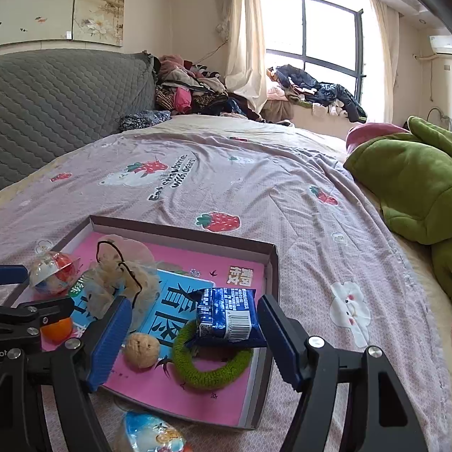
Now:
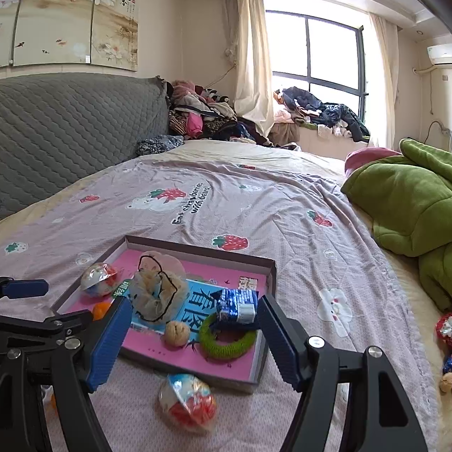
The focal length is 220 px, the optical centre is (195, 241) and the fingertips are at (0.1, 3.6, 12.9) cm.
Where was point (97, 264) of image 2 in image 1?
[48, 255]
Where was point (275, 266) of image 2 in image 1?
[275, 252]
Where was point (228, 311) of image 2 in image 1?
[212, 324]
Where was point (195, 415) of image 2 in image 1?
out of view
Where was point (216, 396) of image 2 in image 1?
[193, 440]
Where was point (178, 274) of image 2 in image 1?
[146, 265]
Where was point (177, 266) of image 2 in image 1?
[143, 254]
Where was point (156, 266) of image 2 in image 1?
[117, 255]
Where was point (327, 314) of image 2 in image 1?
[342, 318]
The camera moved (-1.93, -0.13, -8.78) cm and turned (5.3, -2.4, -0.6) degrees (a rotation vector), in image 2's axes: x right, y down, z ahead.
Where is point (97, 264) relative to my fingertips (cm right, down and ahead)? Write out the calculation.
Match in image 1: (48, 255)
Lens distortion: too large to triangulate
Estimated depth ≈ 32.2 cm
Right of the camera ≈ -15.6 cm
Down from the camera ≈ 3.7 cm
Offset = (right, down, depth) − fingertips = (-15.6, 3.7, 32.2) − (0.1, 3.6, 12.9) = (-15.7, 0.1, 19.3) cm
Would closing now pinch that exact spot? no
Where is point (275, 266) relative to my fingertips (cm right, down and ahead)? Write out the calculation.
Match in image 1: (275, 252)
Lens distortion: small
Without the rotation = (275, 252) rotated by (-5.3, 2.4, 0.6) degrees = (286, 274)
Parallax in x = 286 − 275 = 11 px
Pixels from centre = 286 − 195 = 91 px
Depth = (focal length × move right − pixels from centre × move ahead) / parallax = (220 × (-1.93) − 91 × (-8.78)) / 11 = (-424.6 − (-798.98)) / 11 = 374.38 / 11 = 34.0 cm
Right of the camera ≈ 12.9 cm
Down from the camera ≈ 4.1 cm
Offset = (right, down, depth) − fingertips = (12.9, 4.1, 34.0) − (0.1, 3.6, 12.9) = (12.8, 0.5, 21.1) cm
Would closing now pinch that exact spot? no
